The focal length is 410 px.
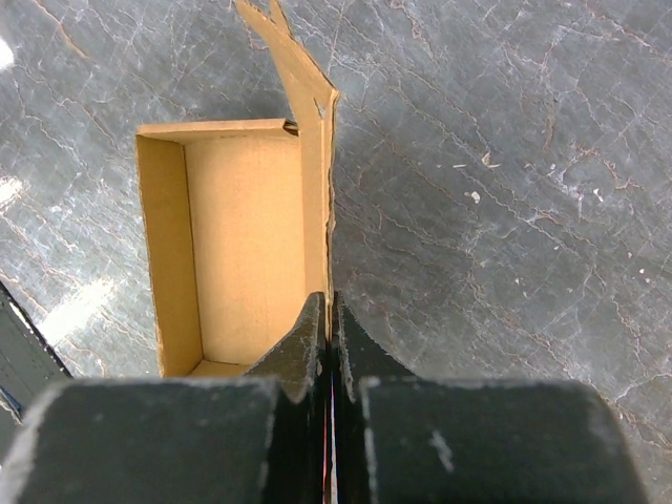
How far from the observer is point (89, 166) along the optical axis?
314 millimetres

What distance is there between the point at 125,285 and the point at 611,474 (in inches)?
13.79

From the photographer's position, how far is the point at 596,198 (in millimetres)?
262

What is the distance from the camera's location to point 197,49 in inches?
11.31

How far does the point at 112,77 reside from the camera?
300 millimetres

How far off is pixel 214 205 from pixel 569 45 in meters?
0.252

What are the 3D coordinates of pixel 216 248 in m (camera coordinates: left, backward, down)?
(0.085, -0.298, -0.003)

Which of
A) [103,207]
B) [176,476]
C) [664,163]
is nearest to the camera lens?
[176,476]

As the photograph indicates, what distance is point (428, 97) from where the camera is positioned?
0.268 m

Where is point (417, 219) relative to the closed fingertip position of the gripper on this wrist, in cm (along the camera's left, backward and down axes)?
(-5.9, -13.3, -4.1)

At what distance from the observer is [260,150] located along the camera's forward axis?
0.278 meters

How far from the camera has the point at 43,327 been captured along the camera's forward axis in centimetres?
34.4

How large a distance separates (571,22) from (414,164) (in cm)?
12.6

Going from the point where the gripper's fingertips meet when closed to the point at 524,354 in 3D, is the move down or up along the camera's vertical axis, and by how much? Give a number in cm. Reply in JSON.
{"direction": "down", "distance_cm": 5.3}

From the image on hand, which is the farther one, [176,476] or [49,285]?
[49,285]

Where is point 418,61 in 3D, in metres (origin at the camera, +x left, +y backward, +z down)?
(-0.055, -0.266, -0.125)

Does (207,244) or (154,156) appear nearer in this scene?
(154,156)

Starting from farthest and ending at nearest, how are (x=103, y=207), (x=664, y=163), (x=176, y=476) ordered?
(x=103, y=207)
(x=664, y=163)
(x=176, y=476)

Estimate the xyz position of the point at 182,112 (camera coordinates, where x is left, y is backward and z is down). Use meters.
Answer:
(0.110, -0.296, -0.101)

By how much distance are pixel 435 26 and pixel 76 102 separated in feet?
0.875

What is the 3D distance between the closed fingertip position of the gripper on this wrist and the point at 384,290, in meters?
0.150

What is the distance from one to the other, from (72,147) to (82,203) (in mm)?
43

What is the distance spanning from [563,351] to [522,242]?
0.082m

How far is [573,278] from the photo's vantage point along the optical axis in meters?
0.272

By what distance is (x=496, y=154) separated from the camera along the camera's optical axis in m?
0.268

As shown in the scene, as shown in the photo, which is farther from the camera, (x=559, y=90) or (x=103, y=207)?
(x=103, y=207)

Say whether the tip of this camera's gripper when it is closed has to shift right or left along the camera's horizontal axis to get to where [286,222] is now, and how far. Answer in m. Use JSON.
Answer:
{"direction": "left", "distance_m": 0.031}
